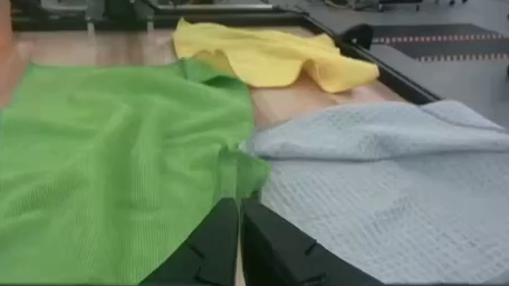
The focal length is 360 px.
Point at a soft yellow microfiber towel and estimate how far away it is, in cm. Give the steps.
Position in the image: (266, 56)
Opposite edges: (175, 49), (377, 69)
Span in pixels = sqrt((377 - 175)**2 + (69 - 49)**2) = 203 px
True span ~ 30.4 cm
Distance = focal length * true span / span in pixels = 360 * 30.4 / 203 = 53.9 cm
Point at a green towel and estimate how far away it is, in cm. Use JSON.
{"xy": [115, 162], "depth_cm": 33.3}
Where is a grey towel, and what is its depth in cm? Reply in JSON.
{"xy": [420, 190], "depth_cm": 31.0}
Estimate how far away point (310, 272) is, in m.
0.062
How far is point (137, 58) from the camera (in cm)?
55.5
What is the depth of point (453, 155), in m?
0.326
